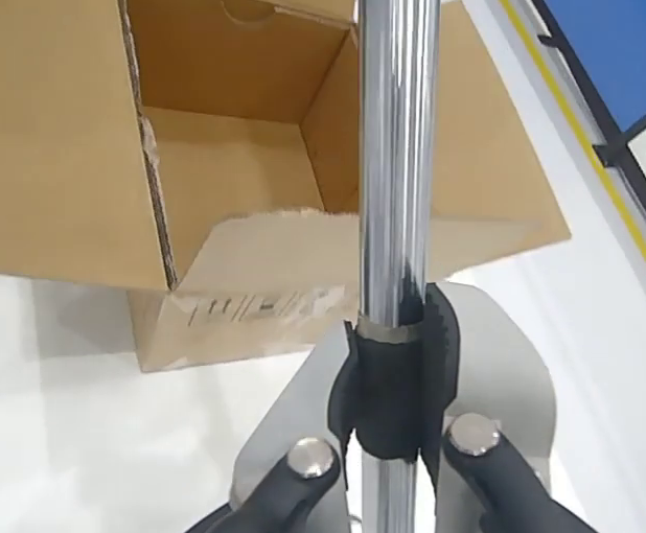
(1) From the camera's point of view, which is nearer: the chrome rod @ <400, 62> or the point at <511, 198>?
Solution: The chrome rod @ <400, 62>
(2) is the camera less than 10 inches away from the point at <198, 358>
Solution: No
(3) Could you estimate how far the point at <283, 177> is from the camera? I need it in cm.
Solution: 62.5 centimeters
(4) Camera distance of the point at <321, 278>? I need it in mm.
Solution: 364 millimeters
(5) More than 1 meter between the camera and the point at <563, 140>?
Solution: Yes
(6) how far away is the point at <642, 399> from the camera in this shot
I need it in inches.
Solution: 66.7 inches
